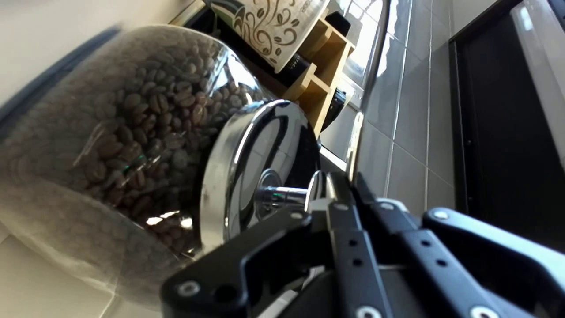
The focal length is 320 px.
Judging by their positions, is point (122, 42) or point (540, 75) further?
point (540, 75)

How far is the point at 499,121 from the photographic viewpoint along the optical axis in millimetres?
764

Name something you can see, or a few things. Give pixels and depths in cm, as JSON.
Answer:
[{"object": "cup", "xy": [269, 31], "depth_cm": 29.1}, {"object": "jar", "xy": [145, 111], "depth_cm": 16.5}]

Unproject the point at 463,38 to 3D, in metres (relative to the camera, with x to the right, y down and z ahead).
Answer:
(0.614, -0.419, 1.115)

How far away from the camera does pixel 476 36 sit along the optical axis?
107.3 centimetres

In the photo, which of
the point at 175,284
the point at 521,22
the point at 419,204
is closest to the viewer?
the point at 175,284

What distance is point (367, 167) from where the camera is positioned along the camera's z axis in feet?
1.970

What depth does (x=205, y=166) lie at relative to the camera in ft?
0.569

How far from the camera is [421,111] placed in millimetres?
810

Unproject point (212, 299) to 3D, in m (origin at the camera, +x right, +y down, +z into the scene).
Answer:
(-0.019, 0.036, 0.084)

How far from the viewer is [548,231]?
0.534 m

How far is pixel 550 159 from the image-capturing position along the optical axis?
0.591 meters

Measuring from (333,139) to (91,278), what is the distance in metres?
0.454

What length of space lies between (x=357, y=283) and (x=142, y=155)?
12.1cm

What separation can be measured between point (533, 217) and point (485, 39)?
676 millimetres

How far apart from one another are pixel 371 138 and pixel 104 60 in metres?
0.540

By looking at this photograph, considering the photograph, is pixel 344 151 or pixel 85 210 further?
pixel 344 151

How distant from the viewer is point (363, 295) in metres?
0.074
